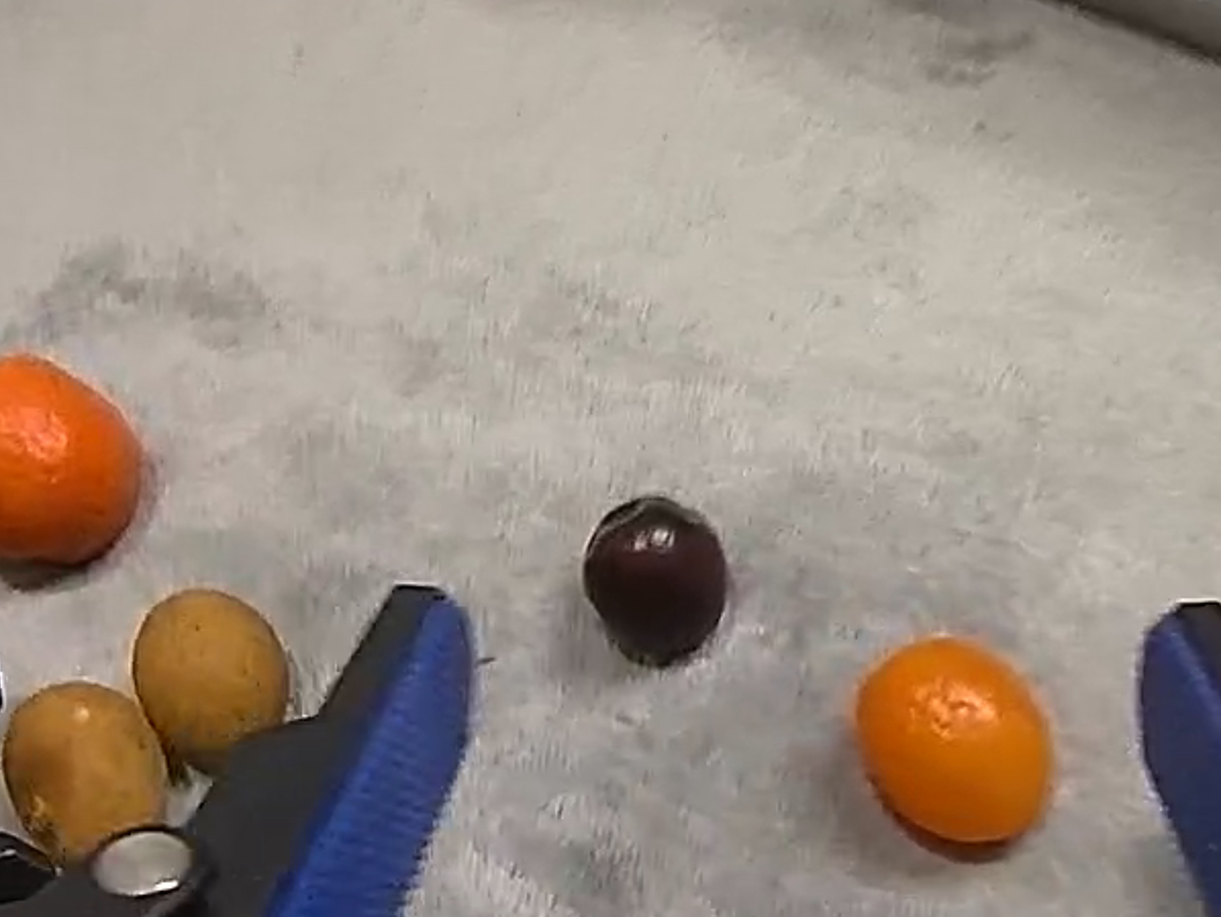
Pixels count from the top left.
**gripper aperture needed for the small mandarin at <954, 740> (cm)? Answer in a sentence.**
Width-wise, the small mandarin at <954, 740> comes in at 2.5 cm.

